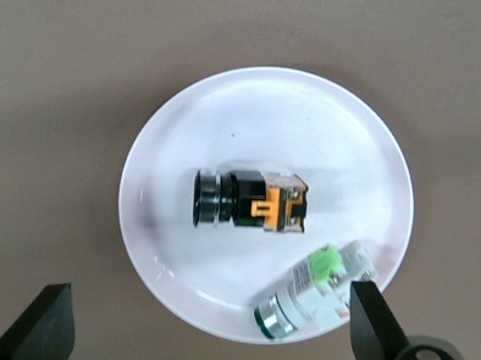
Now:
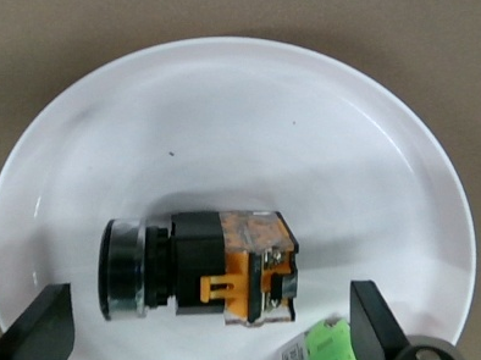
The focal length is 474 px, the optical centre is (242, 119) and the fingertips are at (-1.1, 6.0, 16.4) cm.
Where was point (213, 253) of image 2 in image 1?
[259, 189]
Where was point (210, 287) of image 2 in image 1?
[257, 208]
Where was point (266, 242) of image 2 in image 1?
[290, 185]
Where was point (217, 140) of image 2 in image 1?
[261, 128]
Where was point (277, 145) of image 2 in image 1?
[297, 132]
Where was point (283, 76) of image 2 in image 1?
[303, 91]
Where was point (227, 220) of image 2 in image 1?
[266, 175]
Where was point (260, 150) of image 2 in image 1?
[286, 135]
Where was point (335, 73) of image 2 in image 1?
[334, 92]
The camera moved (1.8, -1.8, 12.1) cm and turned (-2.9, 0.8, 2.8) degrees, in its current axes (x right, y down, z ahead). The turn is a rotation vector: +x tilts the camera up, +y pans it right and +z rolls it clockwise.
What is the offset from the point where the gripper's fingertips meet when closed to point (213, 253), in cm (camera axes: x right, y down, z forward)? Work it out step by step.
In image 1: (259, 189)
Lens distortion: small
With the camera's turn undone = (259, 189) rotated by (2.9, -0.8, -2.8) degrees = (255, 164)
Parallax in y = 164 − 253 = -89 px
Pixels from centre = 164 − 119 = 45 px
Depth = (focal length × move down − pixels from centre × move ahead) ÷ parallax = (474 × (-1.8) − 45 × 12.1) ÷ (-89) = (-853.2 − 544.5) ÷ (-89) = -1397.7 ÷ (-89) = 15.7 cm
Right of the camera = (x − centre x) × depth ÷ focal length = (213 − 242) × 15.7 ÷ 474 = -1.0 cm
Down from the camera = (y − centre y) × depth ÷ focal length = (253 − 119) × 15.7 ÷ 474 = 4.4 cm
From the fingertips = (right, down, depth) − fingertips = (-1.0, 4.4, 15.7) − (-1.1, 6.0, 16.4) = (0.1, -1.6, -0.7) cm
Would closing now pinch that exact spot? maybe
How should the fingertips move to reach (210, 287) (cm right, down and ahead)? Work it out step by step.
In image 1: (257, 208)
Lens distortion: small
With the camera's turn undone = (257, 208) rotated by (2.9, -0.8, -2.8) degrees = (254, 183)
Parallax in y = 183 − 287 = -104 px
Pixels from centre = 183 − 119 = 64 px
Depth = (focal length × move down − pixels from centre × move ahead) ÷ parallax = (474 × (-1.8) − 64 × 12.1) ÷ (-104) = (-853.2 − 774.4) ÷ (-104) = -1627.6 ÷ (-104) = 15.6 cm
Right of the camera = (x − centre x) × depth ÷ focal length = (210 − 242) × 15.6 ÷ 474 = -1.1 cm
Down from the camera = (y − centre y) × depth ÷ focal length = (287 − 119) × 15.6 ÷ 474 = 5.5 cm
From the fingertips = (right, down, depth) − fingertips = (-1.1, 5.5, 15.6) − (-1.1, 6.0, 16.4) = (0.0, -0.5, -0.8) cm
Would closing now pinch that exact spot? yes
